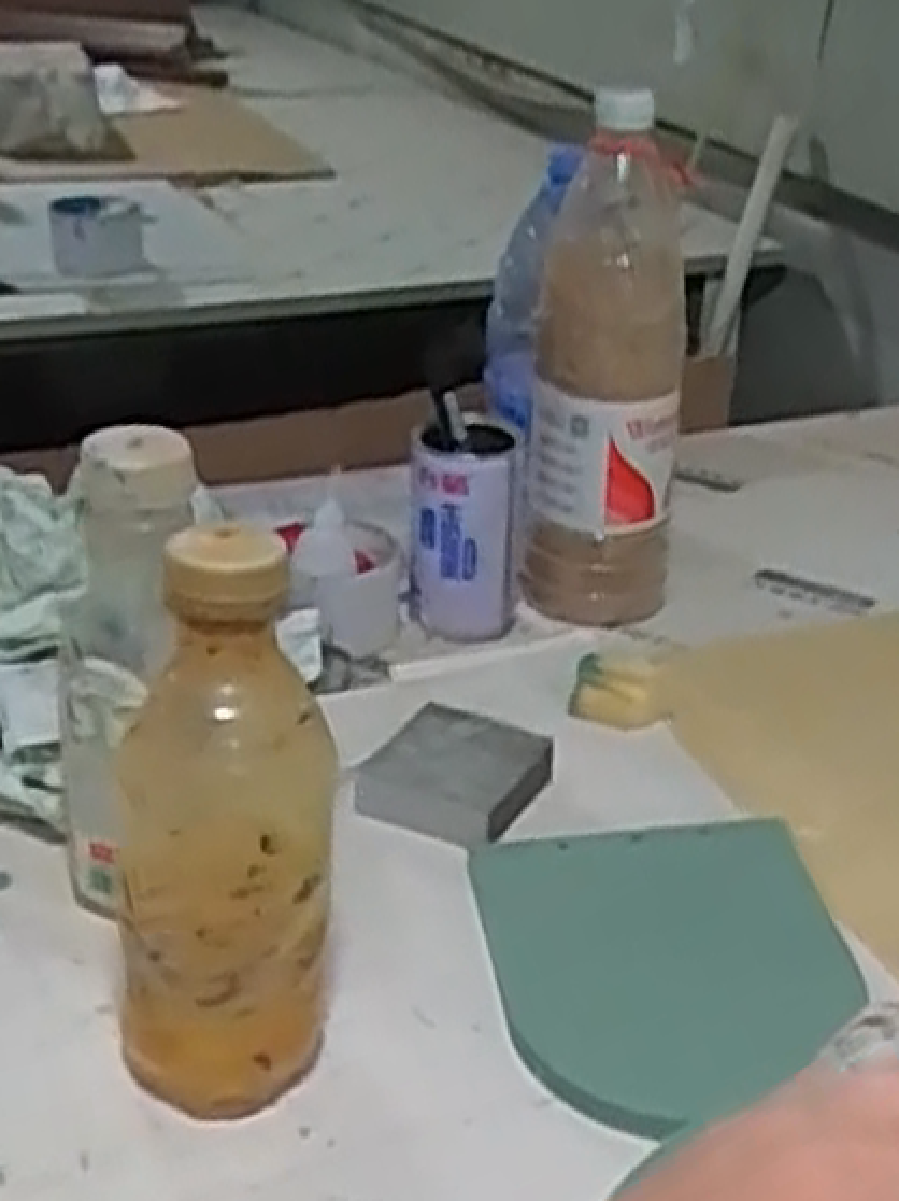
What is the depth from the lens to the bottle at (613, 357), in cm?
92.2
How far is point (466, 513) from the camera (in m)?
0.886
